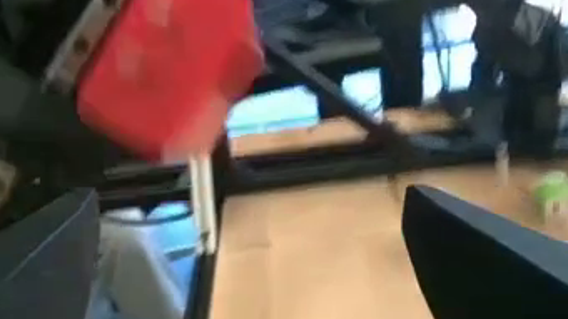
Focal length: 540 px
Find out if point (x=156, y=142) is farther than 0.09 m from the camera Yes
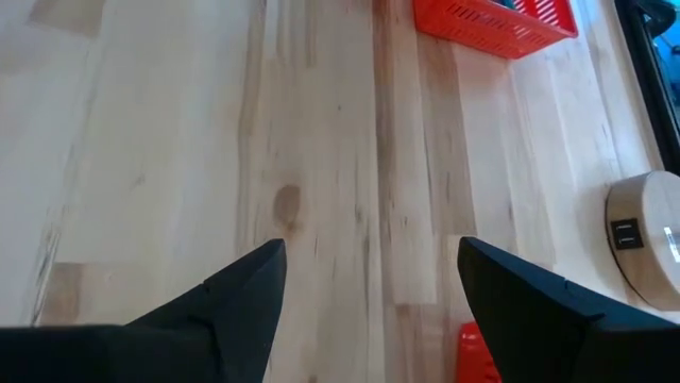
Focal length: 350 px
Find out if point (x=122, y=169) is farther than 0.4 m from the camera No
